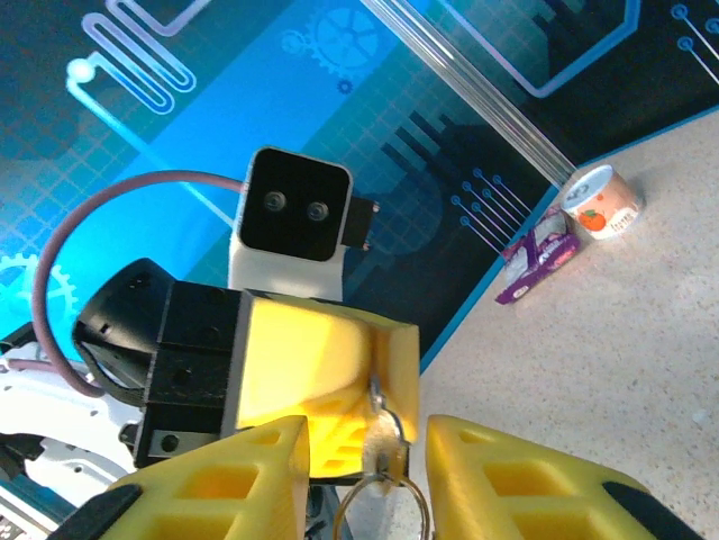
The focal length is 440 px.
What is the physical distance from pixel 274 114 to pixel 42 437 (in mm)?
599

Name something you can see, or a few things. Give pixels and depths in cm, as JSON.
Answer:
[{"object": "slim grey metal key", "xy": [388, 432], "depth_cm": 9.3}]

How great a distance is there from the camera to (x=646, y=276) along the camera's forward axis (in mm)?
440

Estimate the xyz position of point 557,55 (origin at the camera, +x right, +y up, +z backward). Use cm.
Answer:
(31.3, 34.8, -69.4)

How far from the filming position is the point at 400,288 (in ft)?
2.644

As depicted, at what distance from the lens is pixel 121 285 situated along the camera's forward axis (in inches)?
8.73

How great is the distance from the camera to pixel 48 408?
0.320m

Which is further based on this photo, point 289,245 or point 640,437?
point 640,437

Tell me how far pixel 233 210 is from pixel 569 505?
75.2 centimetres

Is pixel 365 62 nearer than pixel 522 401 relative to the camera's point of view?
No

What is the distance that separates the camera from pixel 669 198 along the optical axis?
50.4 cm

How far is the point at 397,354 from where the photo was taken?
0.108 metres

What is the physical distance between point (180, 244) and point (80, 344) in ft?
1.789

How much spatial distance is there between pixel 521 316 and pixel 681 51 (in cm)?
40.2

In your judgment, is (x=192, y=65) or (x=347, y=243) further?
(x=192, y=65)

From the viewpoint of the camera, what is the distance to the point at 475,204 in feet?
2.779

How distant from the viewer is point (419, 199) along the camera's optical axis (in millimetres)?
825

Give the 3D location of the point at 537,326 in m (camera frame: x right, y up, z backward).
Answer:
(0.219, -0.065, -0.543)
